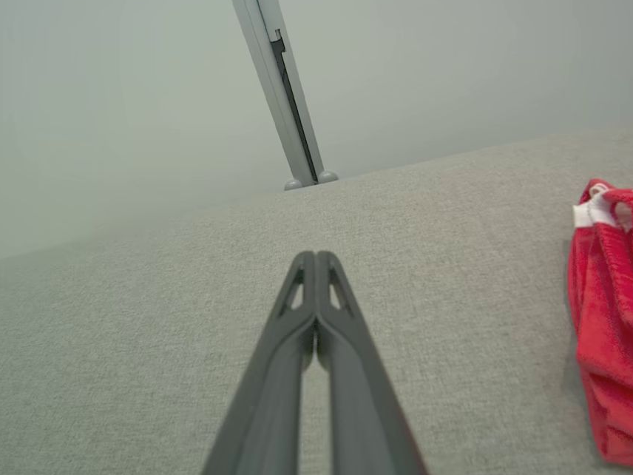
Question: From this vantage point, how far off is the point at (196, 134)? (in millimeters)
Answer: About 668 millimeters

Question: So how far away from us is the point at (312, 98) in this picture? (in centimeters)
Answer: About 63.1 centimeters

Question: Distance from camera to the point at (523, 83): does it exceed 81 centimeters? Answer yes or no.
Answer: No

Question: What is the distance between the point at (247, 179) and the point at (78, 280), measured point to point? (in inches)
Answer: About 15.6 inches

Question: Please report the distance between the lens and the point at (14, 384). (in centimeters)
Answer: About 26.1 centimeters

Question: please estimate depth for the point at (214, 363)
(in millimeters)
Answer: About 225 millimeters

